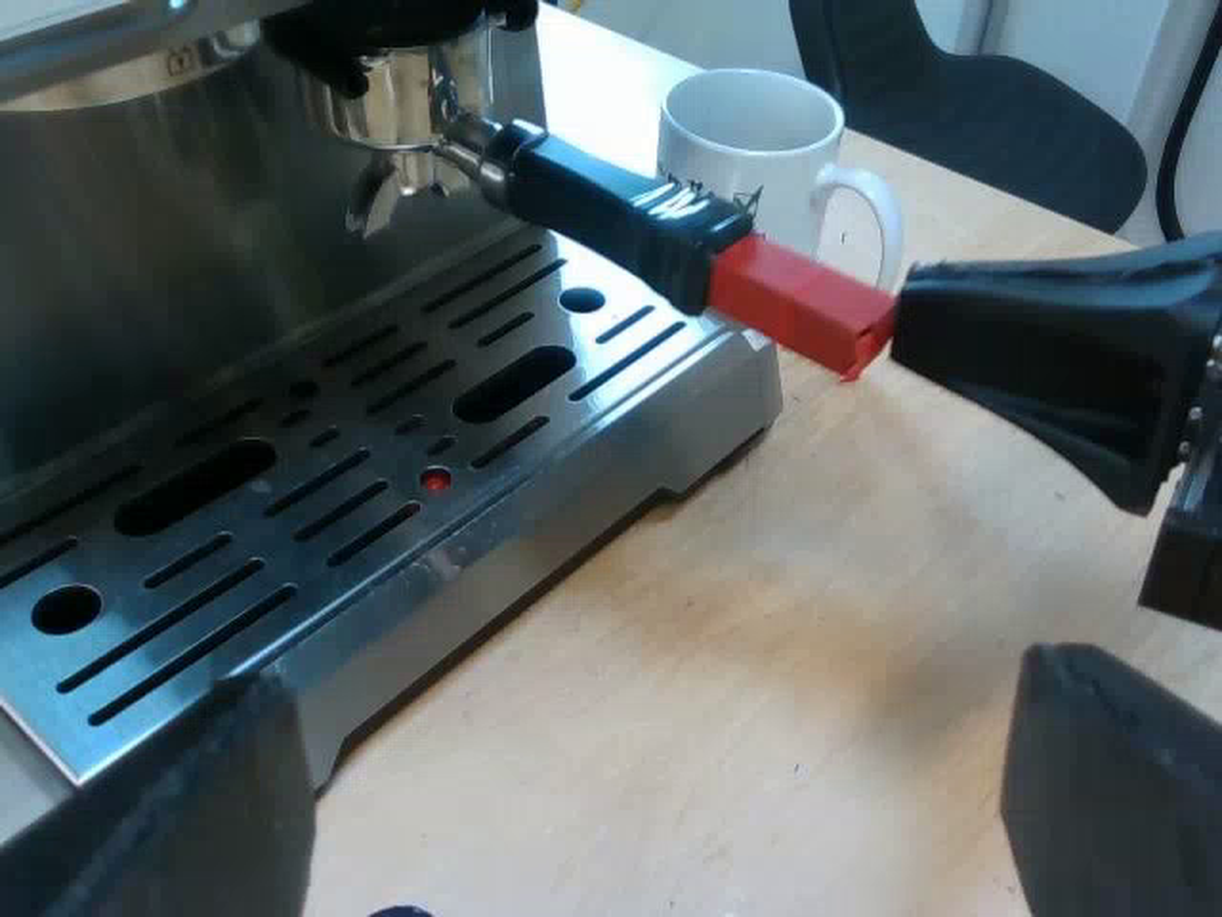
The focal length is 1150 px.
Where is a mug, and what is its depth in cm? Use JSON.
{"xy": [753, 134], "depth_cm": 54.9}
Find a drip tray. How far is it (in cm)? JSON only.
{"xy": [337, 516], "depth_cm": 37.6}
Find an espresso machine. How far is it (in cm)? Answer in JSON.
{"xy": [329, 405], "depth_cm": 41.0}
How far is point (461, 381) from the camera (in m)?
0.423
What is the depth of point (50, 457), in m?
0.377
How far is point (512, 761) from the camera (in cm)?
37.5
